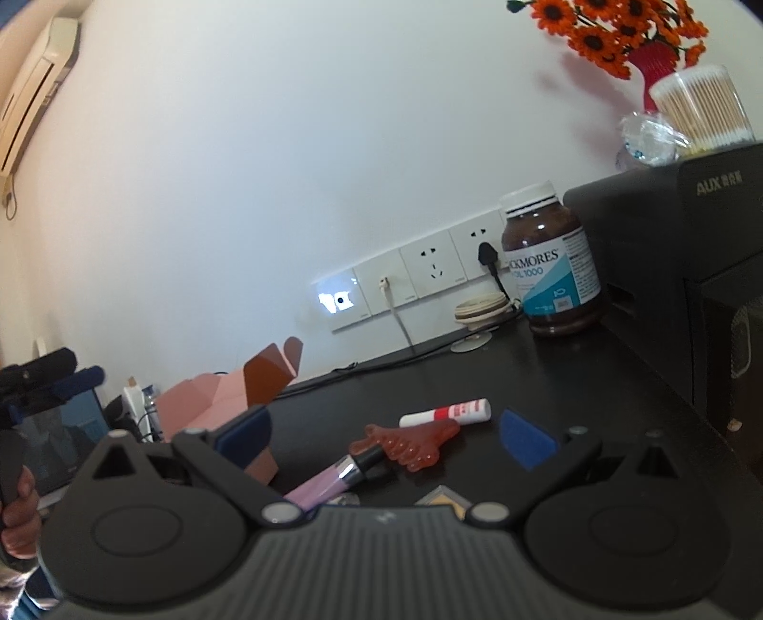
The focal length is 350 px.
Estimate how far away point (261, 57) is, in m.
0.520
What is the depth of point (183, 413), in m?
0.393
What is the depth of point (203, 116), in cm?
58.0
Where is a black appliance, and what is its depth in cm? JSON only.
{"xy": [667, 267], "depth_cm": 22.1}
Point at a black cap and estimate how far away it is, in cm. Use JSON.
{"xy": [369, 458], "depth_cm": 26.3}
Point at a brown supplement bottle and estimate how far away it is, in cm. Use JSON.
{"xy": [553, 267], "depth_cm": 32.7}
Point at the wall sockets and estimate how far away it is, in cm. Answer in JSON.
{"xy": [429, 271], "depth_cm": 55.5}
